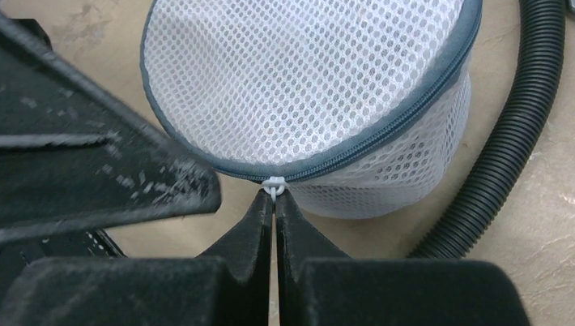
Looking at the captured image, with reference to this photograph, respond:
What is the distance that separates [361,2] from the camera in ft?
0.460

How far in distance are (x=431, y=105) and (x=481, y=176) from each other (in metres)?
0.115

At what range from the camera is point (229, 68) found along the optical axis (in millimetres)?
153

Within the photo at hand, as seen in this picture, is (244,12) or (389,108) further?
(244,12)

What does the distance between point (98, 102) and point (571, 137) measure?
26.9 cm

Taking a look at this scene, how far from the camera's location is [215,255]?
79mm

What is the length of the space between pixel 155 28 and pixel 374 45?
0.105 m

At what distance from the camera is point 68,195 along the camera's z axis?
0.275 feet

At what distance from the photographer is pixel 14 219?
7.9 cm

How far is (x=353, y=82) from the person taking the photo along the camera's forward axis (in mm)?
132

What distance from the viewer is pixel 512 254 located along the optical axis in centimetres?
21.8

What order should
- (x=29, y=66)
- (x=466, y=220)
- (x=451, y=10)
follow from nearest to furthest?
(x=29, y=66), (x=451, y=10), (x=466, y=220)

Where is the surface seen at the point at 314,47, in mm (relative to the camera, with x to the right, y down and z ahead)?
(11, -47, 142)

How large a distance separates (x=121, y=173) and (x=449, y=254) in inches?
7.29

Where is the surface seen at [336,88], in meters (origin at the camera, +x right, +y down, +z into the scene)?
(0.018, -0.028, 0.134)

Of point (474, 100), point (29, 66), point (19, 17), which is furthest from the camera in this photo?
point (19, 17)

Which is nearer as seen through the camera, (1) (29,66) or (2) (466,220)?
(1) (29,66)

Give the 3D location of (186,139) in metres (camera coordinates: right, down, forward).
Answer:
(-0.042, -0.010, 0.144)

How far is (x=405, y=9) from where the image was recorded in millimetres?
131

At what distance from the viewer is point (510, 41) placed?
25.8cm

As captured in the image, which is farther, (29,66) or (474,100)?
(474,100)

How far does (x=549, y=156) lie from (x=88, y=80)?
0.260 meters

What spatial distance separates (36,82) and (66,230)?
0.037 meters
